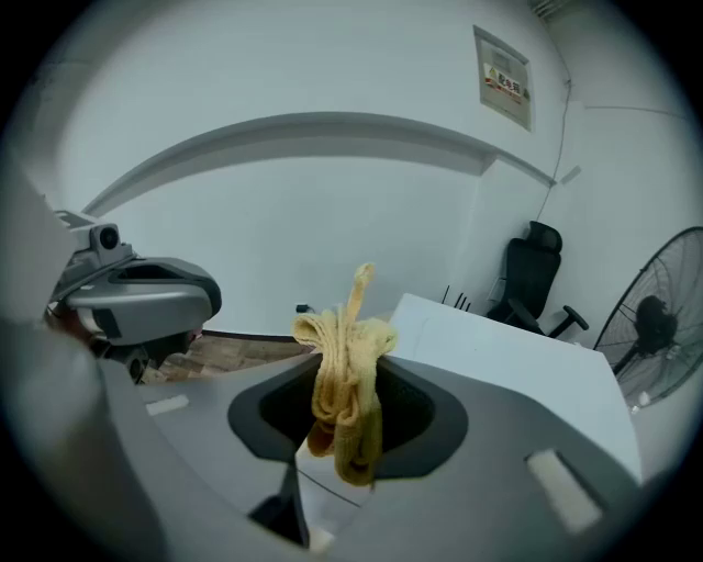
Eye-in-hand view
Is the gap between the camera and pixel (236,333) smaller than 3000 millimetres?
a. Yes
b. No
a.

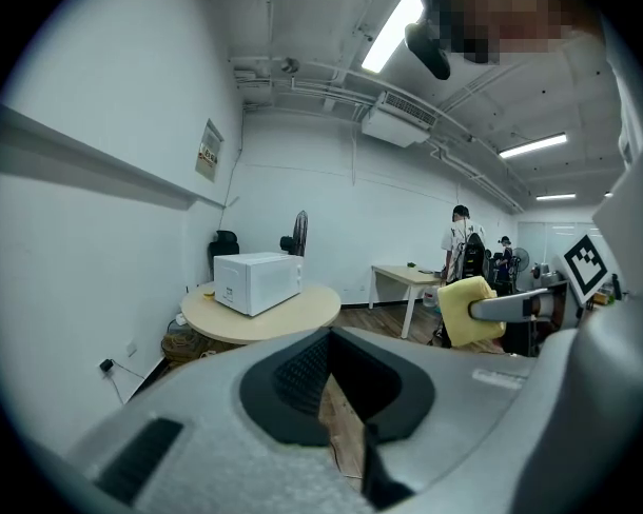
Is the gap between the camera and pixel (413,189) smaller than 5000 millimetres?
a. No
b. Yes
b.

